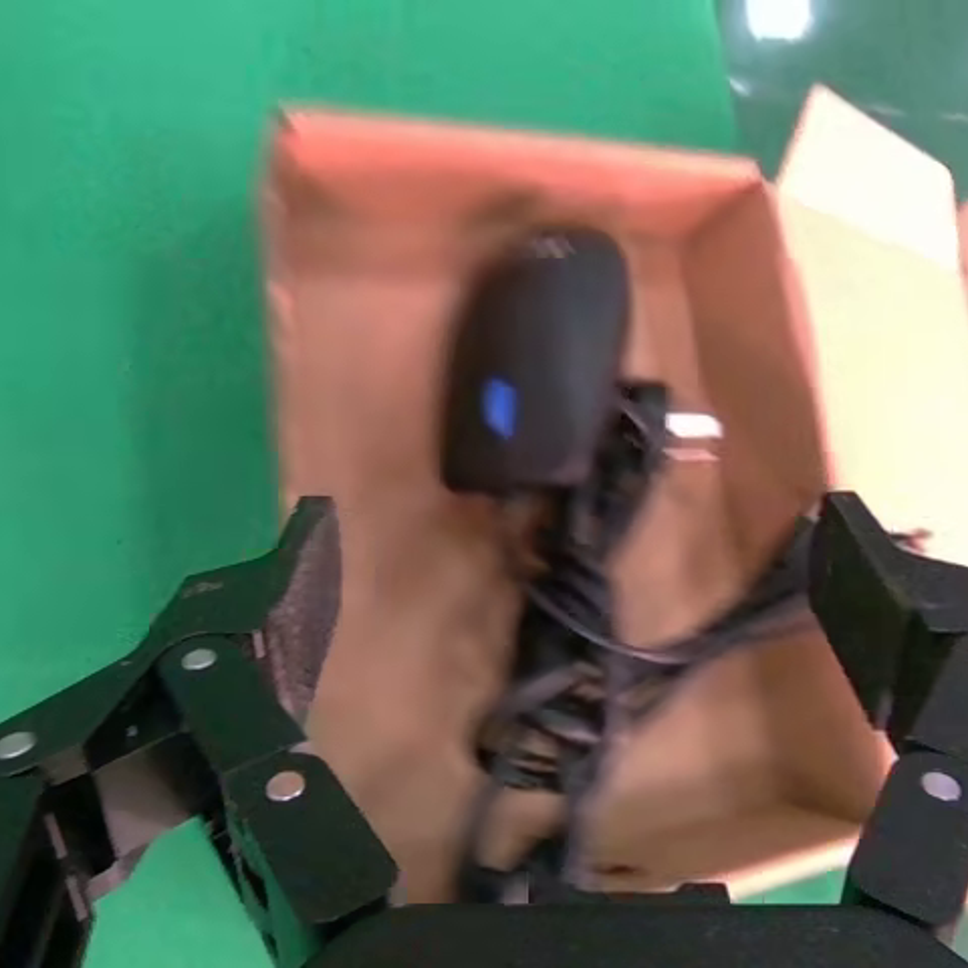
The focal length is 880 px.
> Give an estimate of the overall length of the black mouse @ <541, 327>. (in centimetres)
roughly 8.3 centimetres
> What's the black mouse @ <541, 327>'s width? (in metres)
roughly 0.053 metres
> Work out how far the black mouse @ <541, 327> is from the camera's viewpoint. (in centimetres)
roughly 26.5 centimetres
